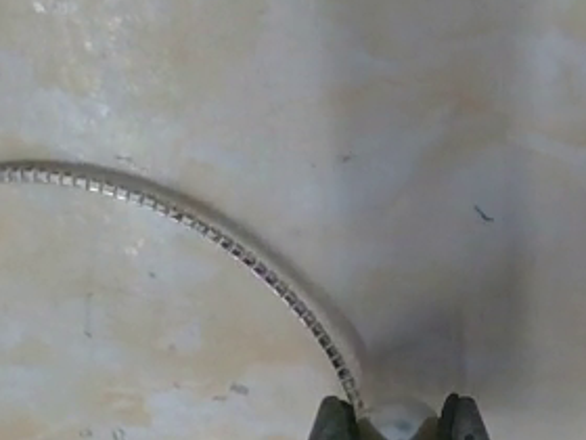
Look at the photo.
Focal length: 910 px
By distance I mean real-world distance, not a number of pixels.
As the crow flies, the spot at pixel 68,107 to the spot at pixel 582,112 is 0.08 m.
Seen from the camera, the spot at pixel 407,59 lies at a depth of 0.13 m.
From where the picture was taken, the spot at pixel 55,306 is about 0.16 m away.
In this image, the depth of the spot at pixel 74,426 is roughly 0.18 m.
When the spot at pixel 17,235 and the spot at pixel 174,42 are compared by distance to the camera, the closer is the spot at pixel 174,42.
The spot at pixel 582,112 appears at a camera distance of 0.12 m.
